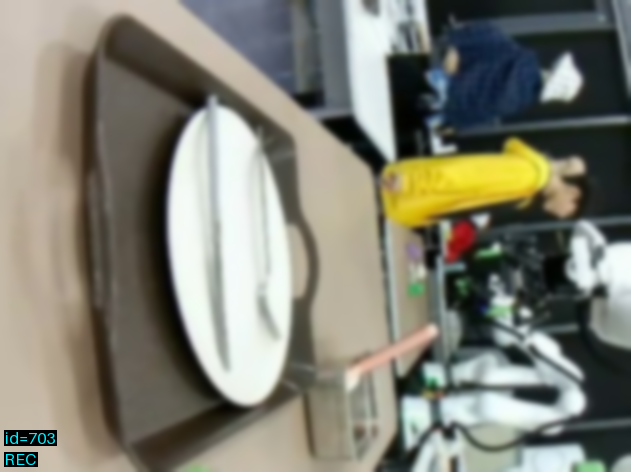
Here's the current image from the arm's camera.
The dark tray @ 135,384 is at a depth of 0.4 m.
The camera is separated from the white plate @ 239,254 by 0.6 m.
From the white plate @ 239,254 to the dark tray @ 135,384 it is 0.2 m.
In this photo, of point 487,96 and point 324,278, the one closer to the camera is point 324,278.
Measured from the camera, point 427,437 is 2.3 m away.
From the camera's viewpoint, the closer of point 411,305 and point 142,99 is point 142,99.
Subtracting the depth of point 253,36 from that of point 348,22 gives -1.4 m.
